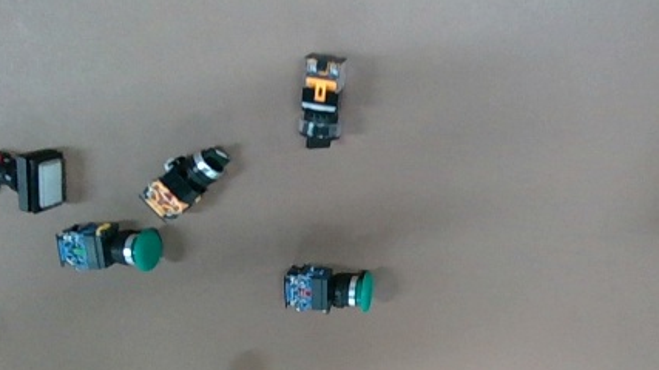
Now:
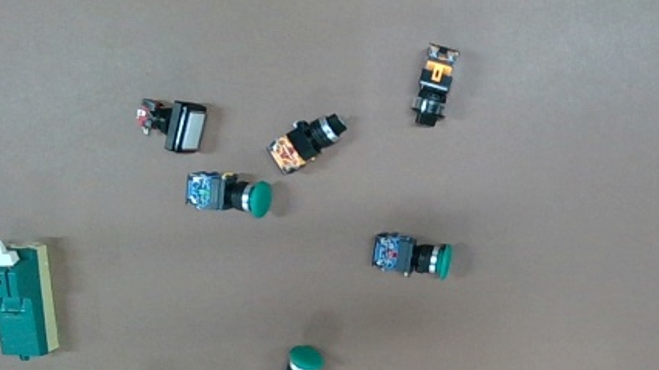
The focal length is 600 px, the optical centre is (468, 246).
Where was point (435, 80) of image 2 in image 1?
[320, 100]
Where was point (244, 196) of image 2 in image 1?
[126, 250]
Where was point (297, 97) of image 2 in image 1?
[165, 129]
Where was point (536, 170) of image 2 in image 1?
[454, 180]
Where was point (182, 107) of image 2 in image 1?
[28, 161]
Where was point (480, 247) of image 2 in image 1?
[404, 269]
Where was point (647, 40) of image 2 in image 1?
[565, 18]
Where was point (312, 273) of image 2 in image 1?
[224, 316]
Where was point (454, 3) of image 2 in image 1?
out of view
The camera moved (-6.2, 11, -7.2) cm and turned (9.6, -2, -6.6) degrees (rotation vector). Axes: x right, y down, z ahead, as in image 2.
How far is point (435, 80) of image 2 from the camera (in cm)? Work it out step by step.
Same point in image 1: (320, 100)
Lens distortion: small
Corrected for the turn = (320, 100) rotated by (-9.6, 2, 6.6) degrees = (357, 190)
Disparity in y = 190 - 80 = 110 px
Pixels from centre = 190 - 246 = -56 px
Depth = (focal length * move down - pixels from centre * move ahead) / disparity = (600 * 11 - (-56) * (-7.2)) / 110 = (6600 - 403.2) / 110 = 6196.8 / 110 = 56.3 cm
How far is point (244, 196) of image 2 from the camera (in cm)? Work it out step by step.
Same point in image 1: (126, 250)
Lens distortion: small
Corrected for the turn = (126, 250) rotated by (-9.6, 2, 6.6) degrees = (146, 312)
Disparity in y = 312 - 196 = 116 px
Pixels from centre = 312 - 246 = 66 px
Depth = (focal length * move down - pixels from centre * move ahead) / disparity = (600 * 11 - 66 * (-7.2)) / 116 = (6600 - (-475.2)) / 116 = 7075.2 / 116 = 61.0 cm
